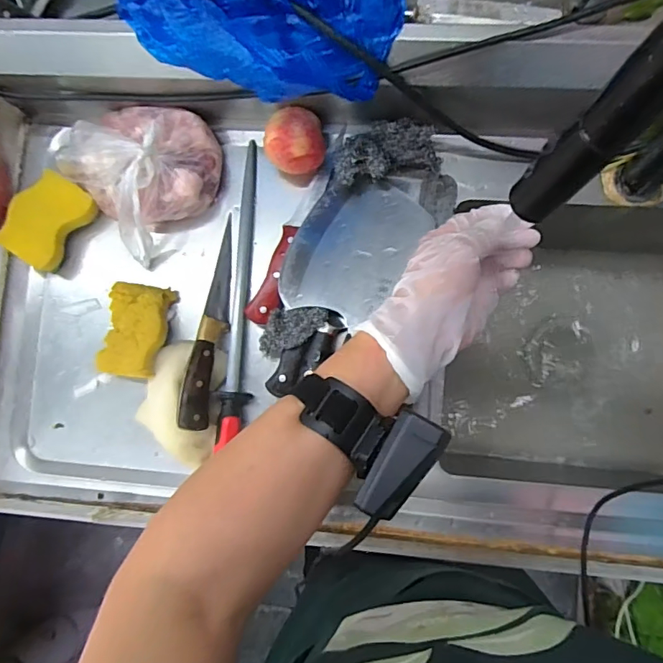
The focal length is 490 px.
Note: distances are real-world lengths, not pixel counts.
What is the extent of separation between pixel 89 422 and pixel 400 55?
51.7 centimetres

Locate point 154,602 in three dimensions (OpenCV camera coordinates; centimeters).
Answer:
(-9.2, 14.0, 24.8)

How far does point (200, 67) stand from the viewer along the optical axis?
467 millimetres

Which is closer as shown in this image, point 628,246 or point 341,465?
point 341,465

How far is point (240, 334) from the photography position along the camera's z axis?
56.0 centimetres

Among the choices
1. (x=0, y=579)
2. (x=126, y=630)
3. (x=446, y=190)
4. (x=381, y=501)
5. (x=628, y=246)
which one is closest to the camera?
(x=126, y=630)

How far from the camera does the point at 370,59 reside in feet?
1.507

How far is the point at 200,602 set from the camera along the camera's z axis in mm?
254

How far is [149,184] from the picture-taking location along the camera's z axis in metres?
0.529

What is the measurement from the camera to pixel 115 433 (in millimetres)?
569

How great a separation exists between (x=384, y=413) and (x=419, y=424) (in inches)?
1.15

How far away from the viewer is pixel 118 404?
0.569m

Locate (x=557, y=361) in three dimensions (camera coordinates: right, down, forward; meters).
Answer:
(0.329, 0.044, 0.702)

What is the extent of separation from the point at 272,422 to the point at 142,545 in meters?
0.099

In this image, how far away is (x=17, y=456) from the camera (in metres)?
0.576

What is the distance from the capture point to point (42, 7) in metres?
0.605

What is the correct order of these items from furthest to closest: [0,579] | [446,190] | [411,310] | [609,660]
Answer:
[0,579] → [446,190] → [411,310] → [609,660]

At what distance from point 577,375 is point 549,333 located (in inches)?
2.80

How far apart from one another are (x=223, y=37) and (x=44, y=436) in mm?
475

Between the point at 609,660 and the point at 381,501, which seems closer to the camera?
the point at 609,660

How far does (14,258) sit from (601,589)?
1.319 meters

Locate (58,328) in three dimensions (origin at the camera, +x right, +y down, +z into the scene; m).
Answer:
(-0.321, -0.003, 0.576)

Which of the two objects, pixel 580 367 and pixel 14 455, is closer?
pixel 14 455
